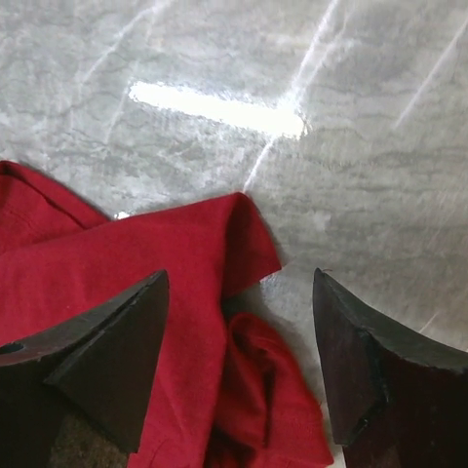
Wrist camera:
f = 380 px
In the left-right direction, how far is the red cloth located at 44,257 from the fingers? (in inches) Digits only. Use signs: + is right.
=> -4.0
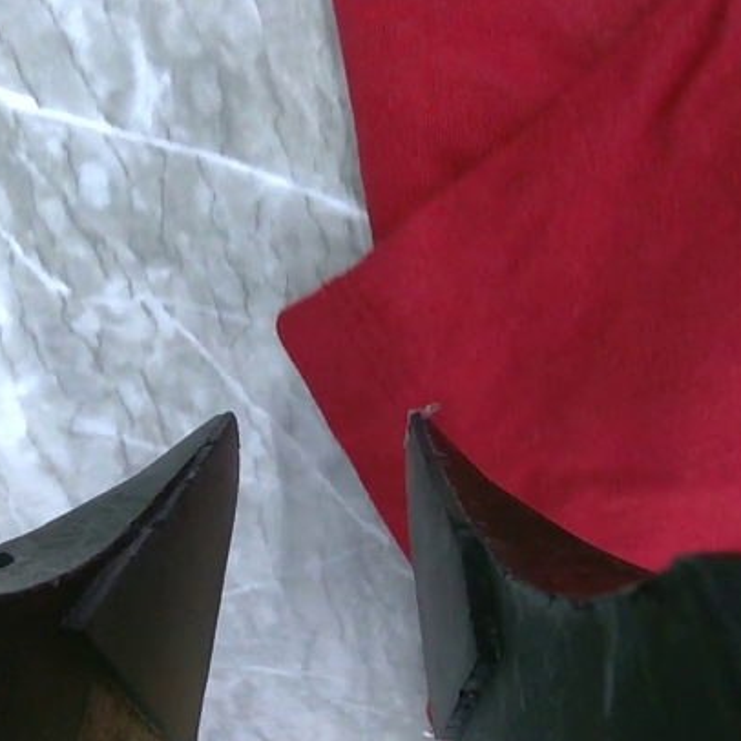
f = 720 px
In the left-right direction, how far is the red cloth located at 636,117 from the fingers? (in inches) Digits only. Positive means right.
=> 2.3
